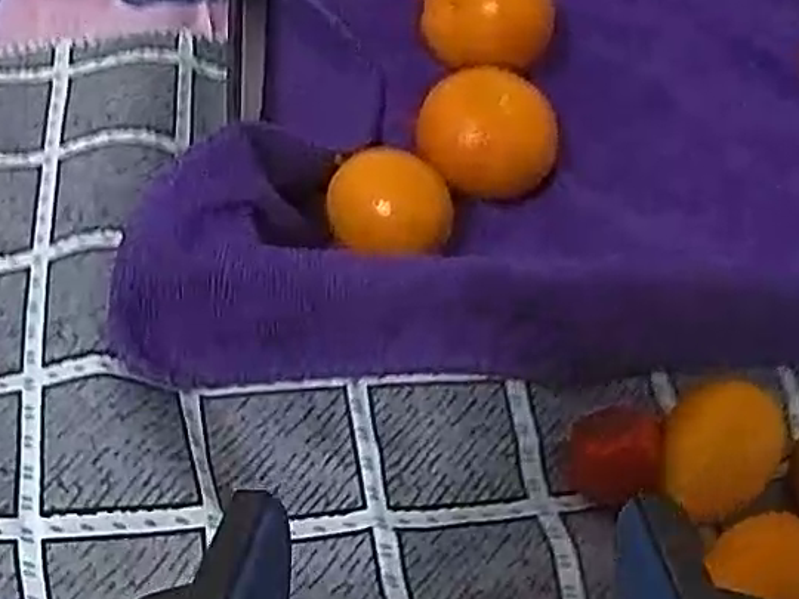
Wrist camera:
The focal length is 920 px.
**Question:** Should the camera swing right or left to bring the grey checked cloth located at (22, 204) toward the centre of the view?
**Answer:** left

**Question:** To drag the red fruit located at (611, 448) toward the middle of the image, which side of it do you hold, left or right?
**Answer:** left

